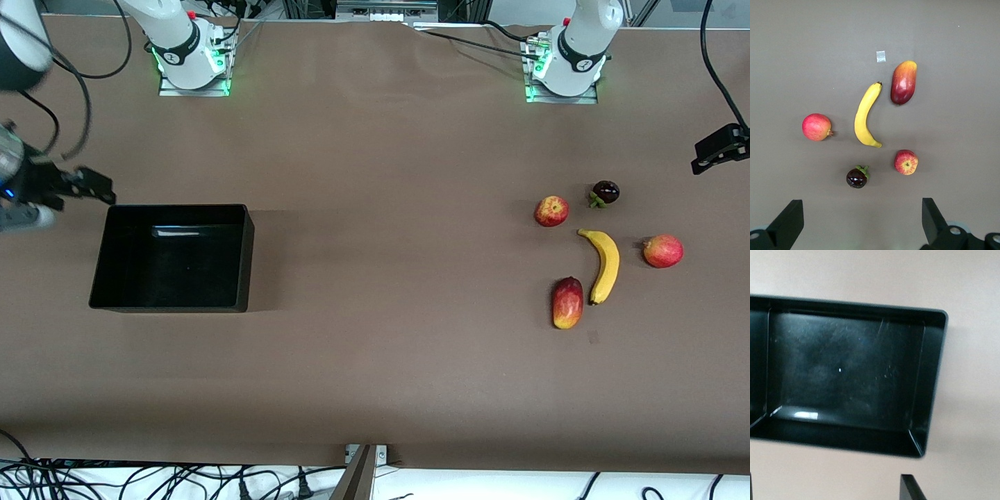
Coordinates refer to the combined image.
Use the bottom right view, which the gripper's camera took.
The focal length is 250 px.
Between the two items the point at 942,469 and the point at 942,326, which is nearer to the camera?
the point at 942,326

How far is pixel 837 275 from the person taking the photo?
47.6 centimetres

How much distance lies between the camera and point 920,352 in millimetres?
502

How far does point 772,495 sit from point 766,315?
1.297ft

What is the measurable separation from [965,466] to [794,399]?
38.2cm

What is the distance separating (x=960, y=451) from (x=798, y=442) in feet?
1.082

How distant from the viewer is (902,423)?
1.716 ft

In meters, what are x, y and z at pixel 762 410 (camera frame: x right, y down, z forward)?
(-0.231, 0.074, 0.494)

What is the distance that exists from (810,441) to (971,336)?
1.165ft

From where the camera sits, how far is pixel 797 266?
0.471 m

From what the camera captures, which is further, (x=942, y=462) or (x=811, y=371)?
(x=942, y=462)

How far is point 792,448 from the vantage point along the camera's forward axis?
0.523 meters

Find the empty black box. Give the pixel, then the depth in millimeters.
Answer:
(755, 374), 453 millimeters

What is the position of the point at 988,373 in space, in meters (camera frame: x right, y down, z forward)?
(0.215, -0.002, 0.512)

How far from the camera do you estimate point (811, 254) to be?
1.539 ft

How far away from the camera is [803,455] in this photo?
526mm

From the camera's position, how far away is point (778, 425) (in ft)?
1.564

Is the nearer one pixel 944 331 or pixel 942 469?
pixel 944 331
